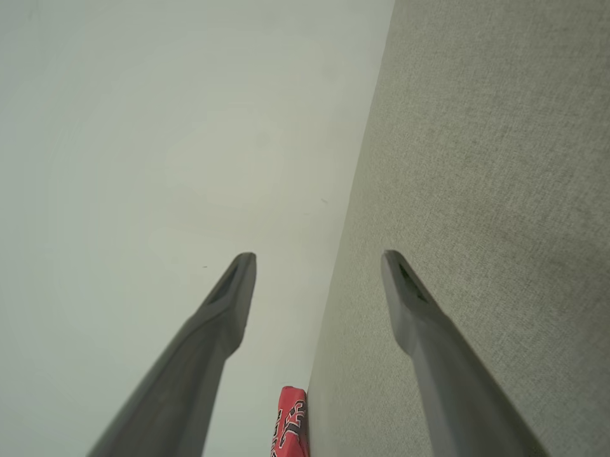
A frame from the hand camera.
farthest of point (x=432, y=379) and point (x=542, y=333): point (x=542, y=333)
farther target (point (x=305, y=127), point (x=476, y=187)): point (x=305, y=127)
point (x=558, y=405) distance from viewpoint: 12.0 cm
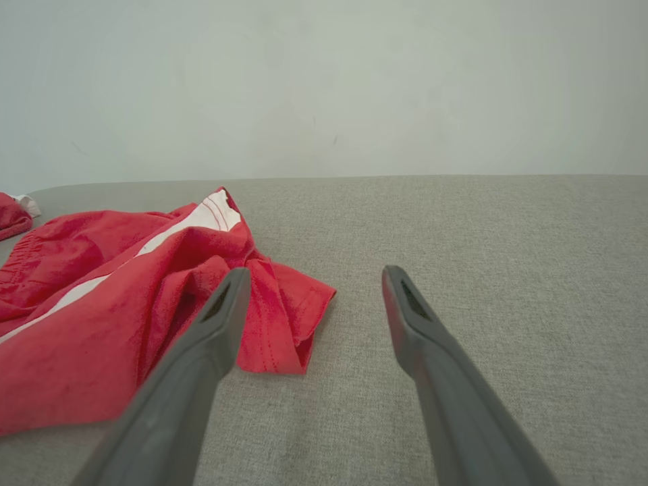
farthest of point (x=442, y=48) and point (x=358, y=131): point (x=358, y=131)
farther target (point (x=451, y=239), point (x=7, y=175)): point (x=7, y=175)
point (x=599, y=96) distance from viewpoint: 48.4 cm
